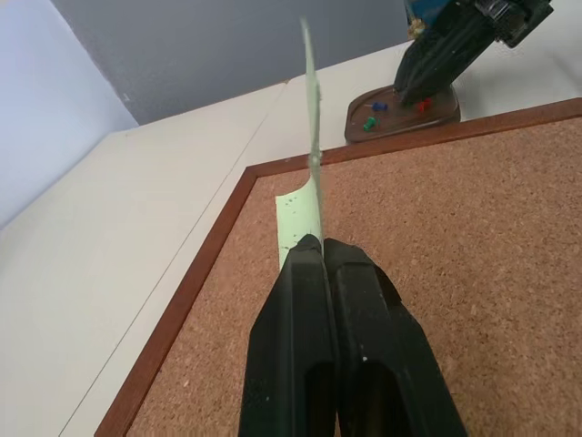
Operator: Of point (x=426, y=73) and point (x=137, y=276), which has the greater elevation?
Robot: Point (x=426, y=73).
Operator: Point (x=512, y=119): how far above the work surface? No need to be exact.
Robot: Around 16 mm.
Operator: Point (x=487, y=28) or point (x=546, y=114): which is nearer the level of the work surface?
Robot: Point (x=546, y=114).
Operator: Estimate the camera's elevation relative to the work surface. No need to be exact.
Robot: Around 150 mm.
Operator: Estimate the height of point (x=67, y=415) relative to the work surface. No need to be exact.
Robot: Around 0 mm.
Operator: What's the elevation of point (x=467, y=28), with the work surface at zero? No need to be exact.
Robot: Around 64 mm.
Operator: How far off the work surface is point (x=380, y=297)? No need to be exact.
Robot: Around 94 mm.
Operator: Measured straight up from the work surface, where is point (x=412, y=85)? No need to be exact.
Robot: Around 36 mm.
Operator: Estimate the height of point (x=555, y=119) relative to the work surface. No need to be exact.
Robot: Around 16 mm.
